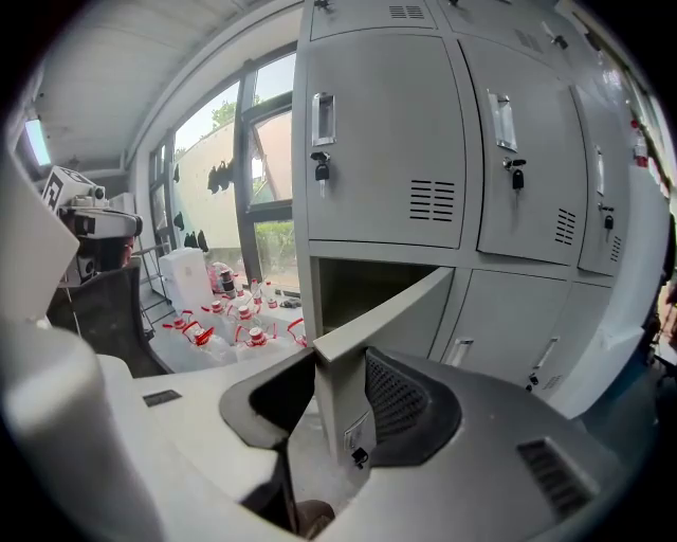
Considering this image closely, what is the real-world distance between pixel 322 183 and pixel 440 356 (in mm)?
411

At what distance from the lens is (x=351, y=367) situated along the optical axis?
0.102 metres

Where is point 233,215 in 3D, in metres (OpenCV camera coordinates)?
(-0.929, -0.499, 1.229)

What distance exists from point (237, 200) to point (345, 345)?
137.9 centimetres

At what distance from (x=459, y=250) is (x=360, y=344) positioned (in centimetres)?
22.7

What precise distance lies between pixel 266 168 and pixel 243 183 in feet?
0.679

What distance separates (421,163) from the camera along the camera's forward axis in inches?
7.72

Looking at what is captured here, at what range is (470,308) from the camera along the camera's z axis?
0.783 feet

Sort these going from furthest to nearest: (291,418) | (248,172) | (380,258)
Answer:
(248,172) > (380,258) > (291,418)

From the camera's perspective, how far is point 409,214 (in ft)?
0.745

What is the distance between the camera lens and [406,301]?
135mm

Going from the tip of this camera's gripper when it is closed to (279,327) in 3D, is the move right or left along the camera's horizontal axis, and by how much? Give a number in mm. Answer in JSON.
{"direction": "left", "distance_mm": 336}

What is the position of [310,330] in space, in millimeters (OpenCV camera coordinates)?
(-67, 139, 366)

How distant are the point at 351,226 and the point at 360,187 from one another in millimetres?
63

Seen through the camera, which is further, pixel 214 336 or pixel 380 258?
pixel 214 336

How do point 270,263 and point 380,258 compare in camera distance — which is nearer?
point 380,258

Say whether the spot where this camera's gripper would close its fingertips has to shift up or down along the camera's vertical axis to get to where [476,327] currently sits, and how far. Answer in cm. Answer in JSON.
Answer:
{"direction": "down", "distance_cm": 5.4}

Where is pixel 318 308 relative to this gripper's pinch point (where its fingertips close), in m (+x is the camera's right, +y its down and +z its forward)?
(-0.037, 0.029, 0.245)

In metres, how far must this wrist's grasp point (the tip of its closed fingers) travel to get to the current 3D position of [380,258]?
0.191

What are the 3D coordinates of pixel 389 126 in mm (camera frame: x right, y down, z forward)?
(78, -221, 189)

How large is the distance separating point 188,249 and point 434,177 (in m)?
1.542

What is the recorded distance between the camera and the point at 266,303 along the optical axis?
1107 millimetres

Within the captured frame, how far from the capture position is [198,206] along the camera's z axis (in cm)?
133.6

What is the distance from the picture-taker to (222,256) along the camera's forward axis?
144.7cm

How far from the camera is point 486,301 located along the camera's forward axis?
0.225 metres

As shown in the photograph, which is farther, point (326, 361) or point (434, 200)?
point (434, 200)

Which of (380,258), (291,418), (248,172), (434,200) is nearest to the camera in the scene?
(291,418)
